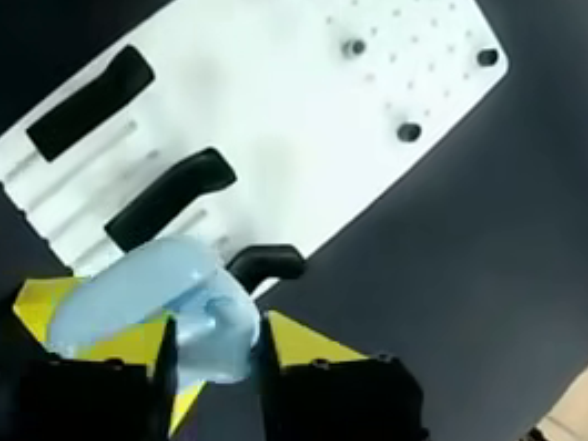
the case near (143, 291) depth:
0.101 meters
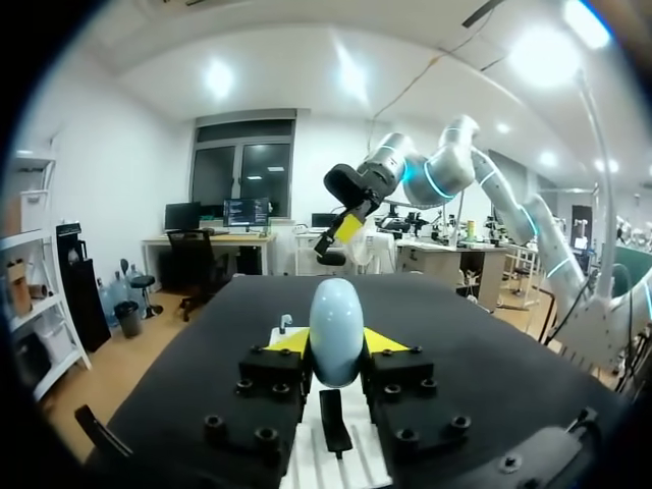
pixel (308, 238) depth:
2.216 meters
